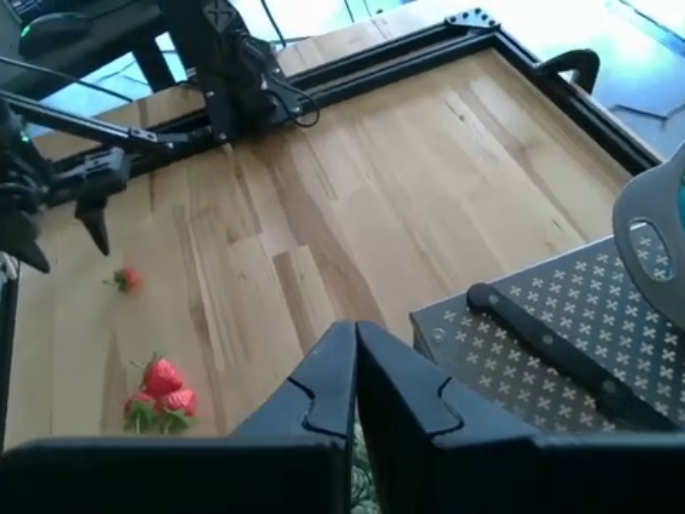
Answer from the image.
The camera depth at pixel (124, 214) is 60 cm.
As the crow flies, the black-handled knife at (564, 359) to the strawberry at (124, 280) is 46 cm.
From the viewpoint of this photo, the black-handled knife at (564, 359) is 28 cm away.
Of pixel (17, 49) and the strawberry at (124, 280), the camera is farther from pixel (17, 49).
